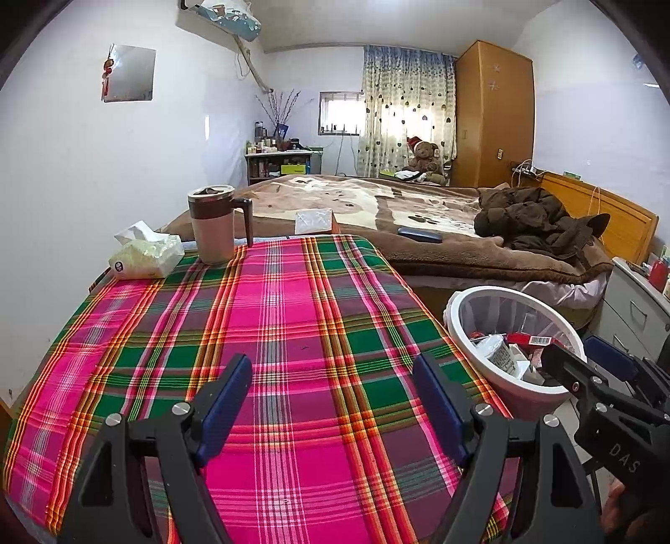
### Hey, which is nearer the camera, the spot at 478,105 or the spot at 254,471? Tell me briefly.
Going with the spot at 254,471.

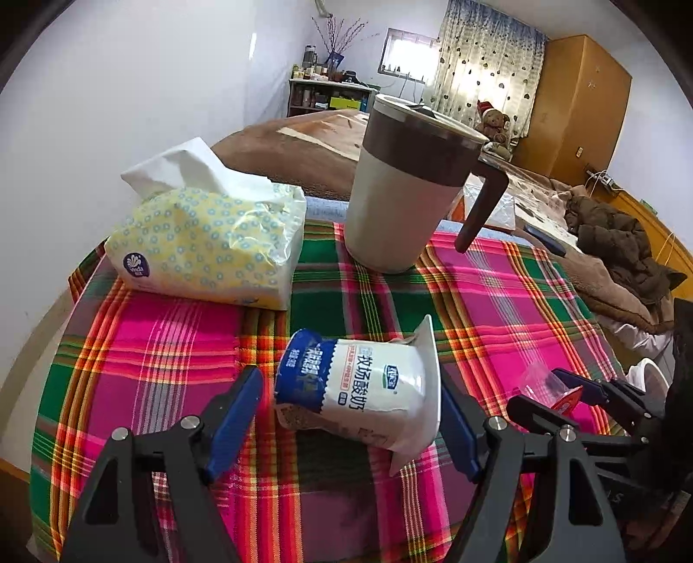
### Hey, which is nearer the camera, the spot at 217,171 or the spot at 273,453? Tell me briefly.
Going with the spot at 273,453.

